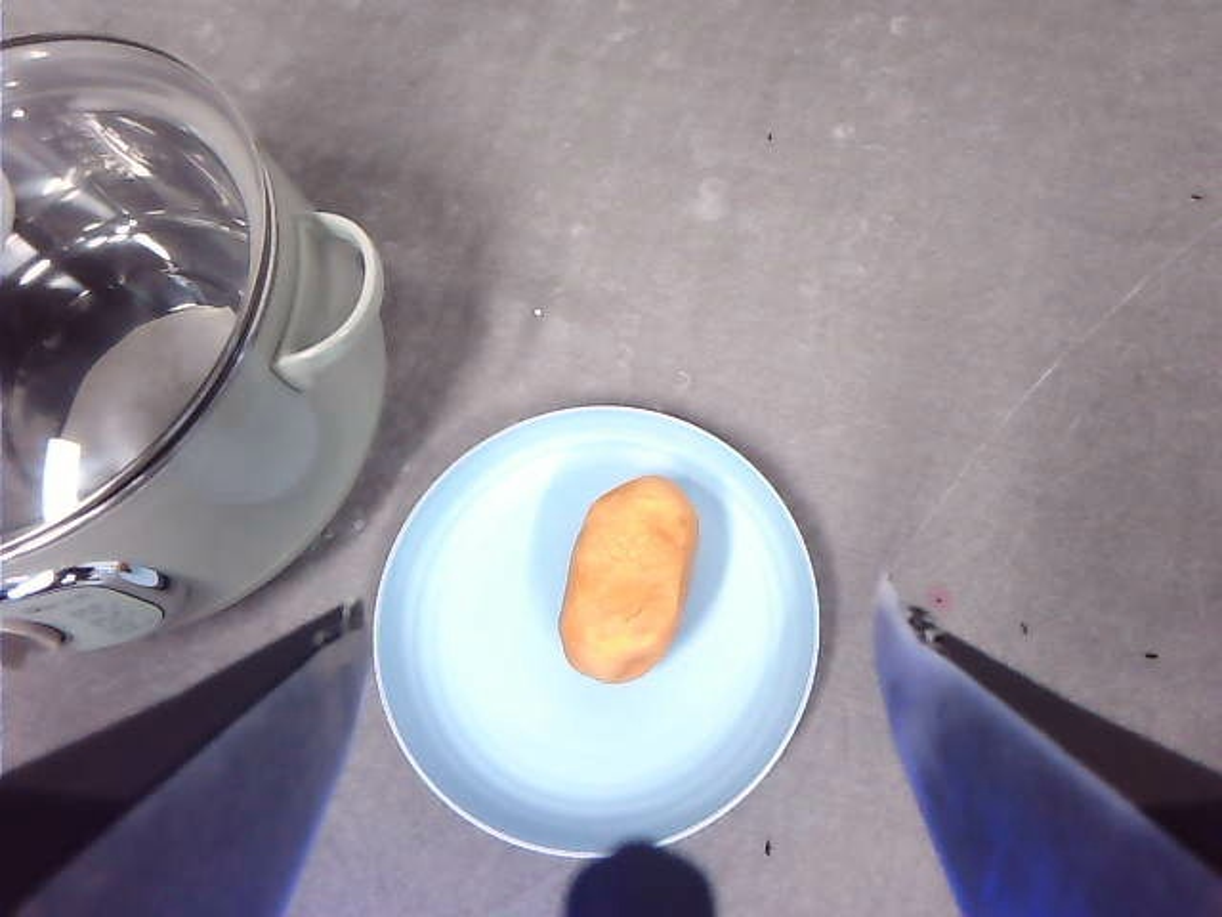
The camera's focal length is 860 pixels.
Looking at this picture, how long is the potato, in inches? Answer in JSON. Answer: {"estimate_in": 3.5}
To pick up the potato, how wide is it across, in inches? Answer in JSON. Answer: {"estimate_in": 2.0}
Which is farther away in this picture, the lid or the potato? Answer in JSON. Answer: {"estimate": "lid"}
